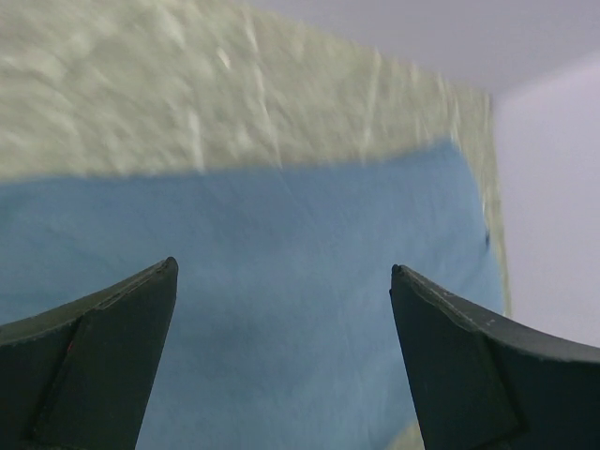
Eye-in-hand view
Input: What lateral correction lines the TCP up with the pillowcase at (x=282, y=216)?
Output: Left by 18 millimetres
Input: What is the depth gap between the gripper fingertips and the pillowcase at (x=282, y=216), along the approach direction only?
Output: 235 millimetres
